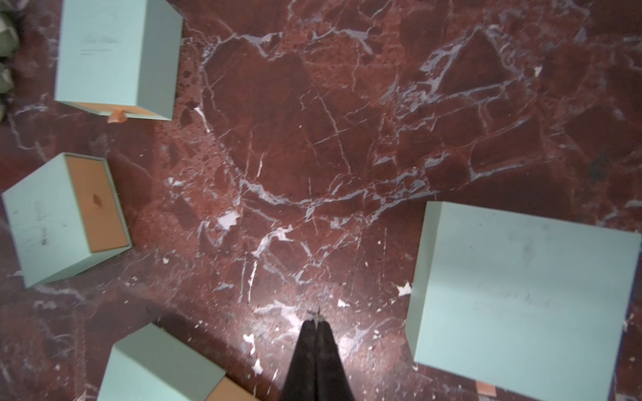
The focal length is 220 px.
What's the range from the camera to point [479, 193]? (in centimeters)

16.0 centimetres.

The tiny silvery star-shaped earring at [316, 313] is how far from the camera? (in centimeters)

18.6 centimetres.

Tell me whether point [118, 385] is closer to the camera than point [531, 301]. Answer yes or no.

No.

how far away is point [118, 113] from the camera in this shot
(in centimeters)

20.6 centimetres.

